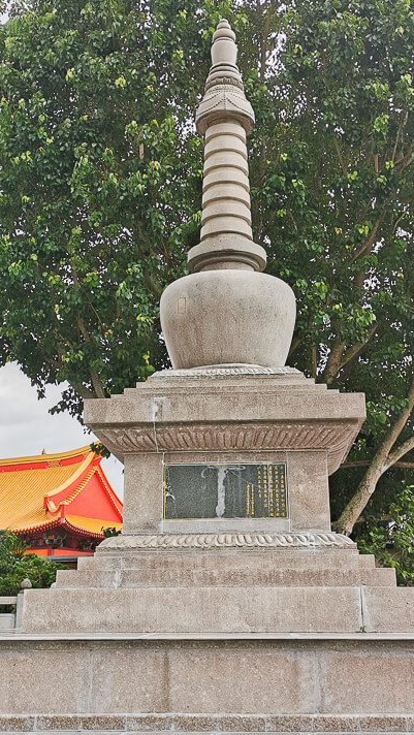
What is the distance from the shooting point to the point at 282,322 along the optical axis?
21.0 feet

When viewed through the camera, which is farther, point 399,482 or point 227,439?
point 399,482

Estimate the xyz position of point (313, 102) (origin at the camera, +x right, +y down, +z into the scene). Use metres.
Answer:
(1.99, -4.95, 13.30)

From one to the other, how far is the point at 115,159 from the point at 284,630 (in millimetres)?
8737

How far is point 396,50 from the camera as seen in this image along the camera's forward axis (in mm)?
11880

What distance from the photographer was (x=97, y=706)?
422 cm

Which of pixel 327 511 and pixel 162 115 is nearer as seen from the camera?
pixel 327 511

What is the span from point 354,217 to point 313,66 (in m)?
2.71

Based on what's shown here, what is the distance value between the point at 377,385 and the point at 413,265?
234cm

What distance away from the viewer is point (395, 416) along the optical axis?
499 inches

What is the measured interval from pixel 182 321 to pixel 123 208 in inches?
230

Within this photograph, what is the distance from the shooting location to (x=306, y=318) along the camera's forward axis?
11.6 meters

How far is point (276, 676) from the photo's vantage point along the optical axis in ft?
13.7

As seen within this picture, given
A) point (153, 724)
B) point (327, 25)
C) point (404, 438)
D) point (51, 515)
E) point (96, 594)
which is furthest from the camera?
point (51, 515)

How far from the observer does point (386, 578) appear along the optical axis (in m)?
5.06

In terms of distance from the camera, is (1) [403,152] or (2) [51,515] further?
(2) [51,515]

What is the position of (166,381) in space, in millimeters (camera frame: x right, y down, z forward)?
(-328, 112, 5931)

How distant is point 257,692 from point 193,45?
11.3 metres

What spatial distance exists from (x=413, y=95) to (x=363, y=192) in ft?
5.52

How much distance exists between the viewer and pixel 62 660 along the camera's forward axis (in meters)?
4.30

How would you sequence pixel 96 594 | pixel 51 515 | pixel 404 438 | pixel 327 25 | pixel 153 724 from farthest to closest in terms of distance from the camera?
pixel 51 515 > pixel 404 438 > pixel 327 25 > pixel 96 594 > pixel 153 724

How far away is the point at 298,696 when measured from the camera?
163 inches

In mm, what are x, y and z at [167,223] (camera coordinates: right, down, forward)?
(-659, -2420, 12091)
